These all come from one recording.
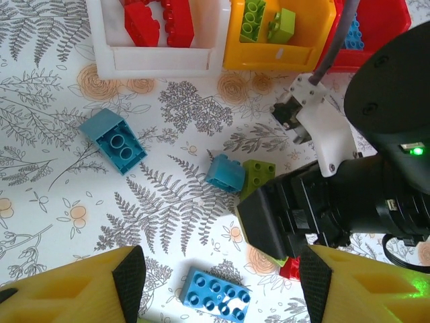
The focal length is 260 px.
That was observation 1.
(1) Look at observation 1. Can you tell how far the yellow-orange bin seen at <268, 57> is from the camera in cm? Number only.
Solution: 29.3
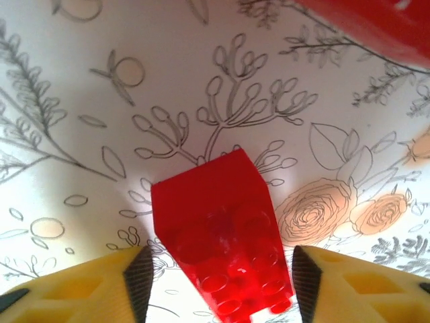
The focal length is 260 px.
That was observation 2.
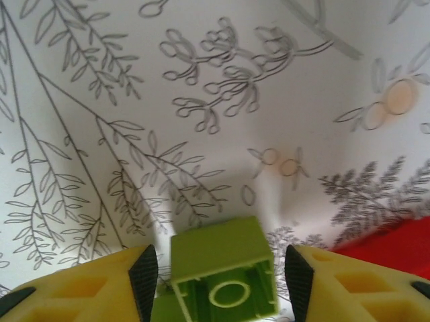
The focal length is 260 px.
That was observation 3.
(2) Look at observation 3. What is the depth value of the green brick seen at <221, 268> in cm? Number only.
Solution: 7.8
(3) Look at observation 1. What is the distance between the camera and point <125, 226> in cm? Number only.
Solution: 24.8
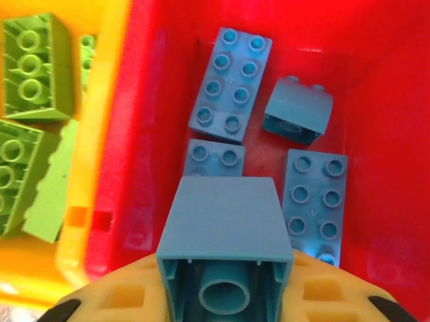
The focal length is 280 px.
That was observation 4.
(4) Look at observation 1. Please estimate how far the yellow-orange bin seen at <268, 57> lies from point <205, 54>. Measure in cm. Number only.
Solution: 7.8
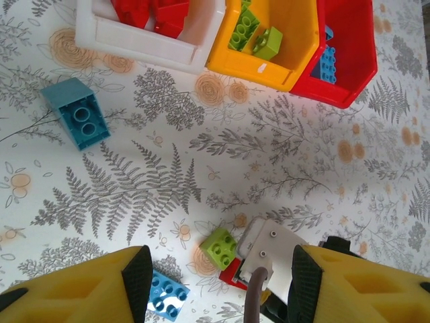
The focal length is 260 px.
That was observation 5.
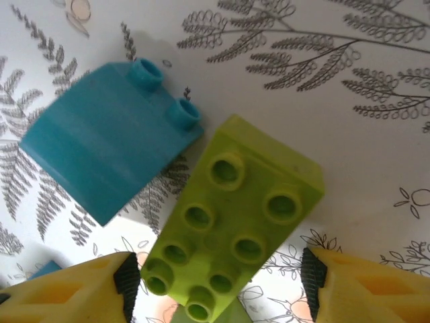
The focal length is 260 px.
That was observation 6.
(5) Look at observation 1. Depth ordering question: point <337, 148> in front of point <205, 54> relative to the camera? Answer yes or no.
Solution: yes
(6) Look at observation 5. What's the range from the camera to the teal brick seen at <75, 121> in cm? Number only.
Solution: 22.1
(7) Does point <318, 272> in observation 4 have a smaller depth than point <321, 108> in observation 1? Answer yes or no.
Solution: yes
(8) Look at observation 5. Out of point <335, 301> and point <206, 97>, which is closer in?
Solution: point <335, 301>
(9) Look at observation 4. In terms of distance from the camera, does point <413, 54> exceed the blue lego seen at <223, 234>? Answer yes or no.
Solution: yes
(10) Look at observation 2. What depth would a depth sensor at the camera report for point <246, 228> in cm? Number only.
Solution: 7.1
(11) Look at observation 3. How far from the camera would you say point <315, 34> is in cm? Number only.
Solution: 7.3
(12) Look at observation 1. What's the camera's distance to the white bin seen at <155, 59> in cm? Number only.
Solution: 24.6
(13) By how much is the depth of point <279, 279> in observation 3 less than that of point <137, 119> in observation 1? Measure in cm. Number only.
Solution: 14.9
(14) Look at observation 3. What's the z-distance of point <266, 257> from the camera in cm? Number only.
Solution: 7.9
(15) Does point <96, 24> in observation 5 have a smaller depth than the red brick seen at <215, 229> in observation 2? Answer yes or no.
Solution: no
